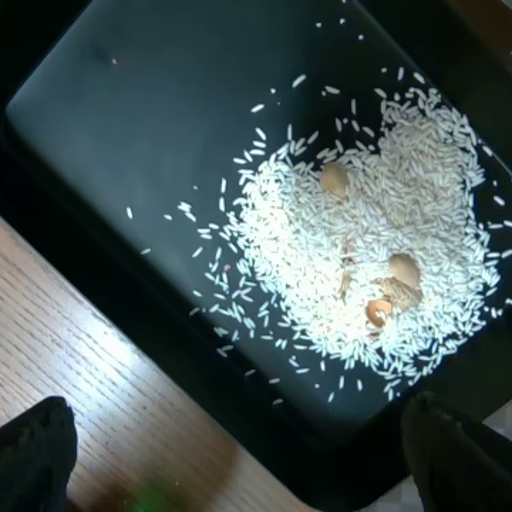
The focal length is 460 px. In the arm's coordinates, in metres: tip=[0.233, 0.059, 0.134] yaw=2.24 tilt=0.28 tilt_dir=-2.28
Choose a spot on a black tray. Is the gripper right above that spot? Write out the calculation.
Black tray: pixel (87, 118)
Spot straight below the gripper: (248, 272)
Gap right in the picture ≈ -0.081 m
Gap up in the picture ≈ 0.075 m
Picture right, in the arm's axes = (cos(yaw), sin(yaw)) = (cos(2.24), sin(2.24)) = (-0.620, 0.784)
Picture up, in the arm's axes = (-sin(yaw), cos(yaw)) = (-0.784, -0.620)
Move = gap right × picture right + gap up × picture up = -0.081 × (-0.620, 0.784) + 0.075 × (-0.784, -0.620) = (-0.009, -0.110) m
Target = tip + move = (0.233, 0.059) + (-0.009, -0.110) = (0.224, -0.051) m
Length of the move = √((-0.009)² + (-0.110)²) = 0.110 m
Lined up (within 0.02 m)? 0.110 ≥ 0.02, so no
